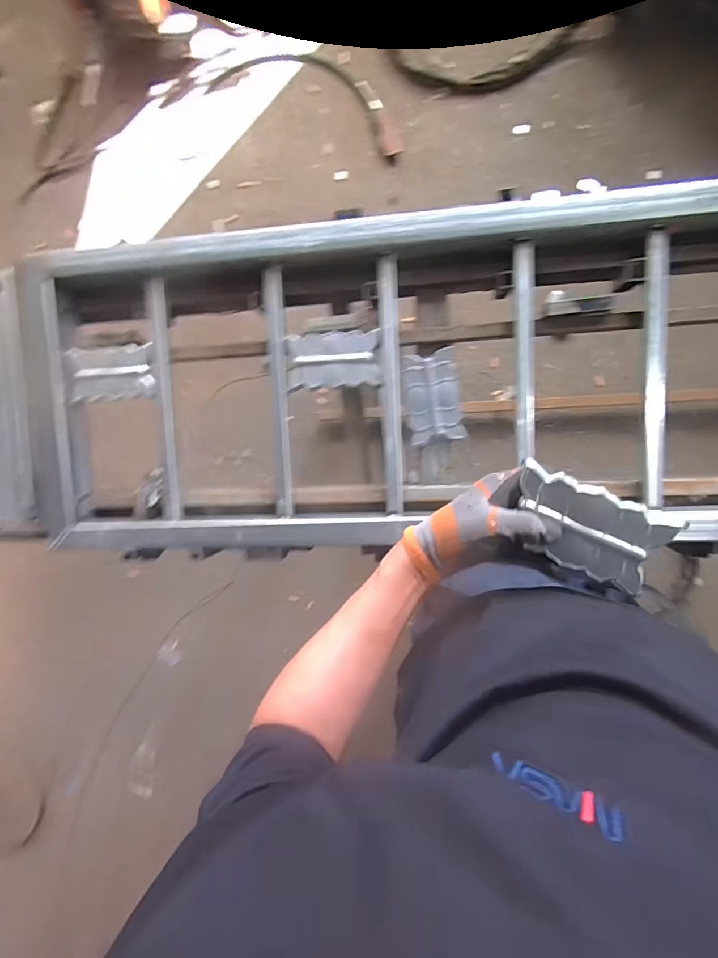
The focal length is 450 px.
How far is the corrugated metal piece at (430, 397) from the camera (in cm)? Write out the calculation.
Endpoints: (416, 355), (431, 444)
Physical size ~ 13.1 cm
Size in the image = sqrt((431 - 416)**2 + (444 - 355)**2) = 90 px
Distance from the camera = focal length * physical size / size in the image = 450 * 13.1 / 90 = 65.5 cm
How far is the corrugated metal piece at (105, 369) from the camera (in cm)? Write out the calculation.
Endpoints: (71, 376), (153, 370)
Physical size ~ 12.5 cm
Size in the image = sqrt((153 - 71)**2 + (376 - 370)**2) = 82 px
Distance from the camera = focal length * physical size / size in the image = 450 * 12.5 / 82 = 68.6 cm
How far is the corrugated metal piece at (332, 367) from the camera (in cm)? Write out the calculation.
Endpoints: (287, 362), (378, 358)
Physical size ~ 13.0 cm
Size in the image = sqrt((378 - 287)**2 + (362 - 358)**2) = 91 px
Distance from the camera = focal length * physical size / size in the image = 450 * 13.0 / 91 = 64.3 cm
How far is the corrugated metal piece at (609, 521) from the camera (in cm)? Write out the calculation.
Endpoints: (520, 472), (674, 539)
Physical size ~ 15.0 cm
Size in the image = sqrt((674 - 520)**2 + (539 - 472)**2) = 168 px
Distance from the camera = focal length * physical size / size in the image = 450 * 15.0 / 168 = 40.2 cm
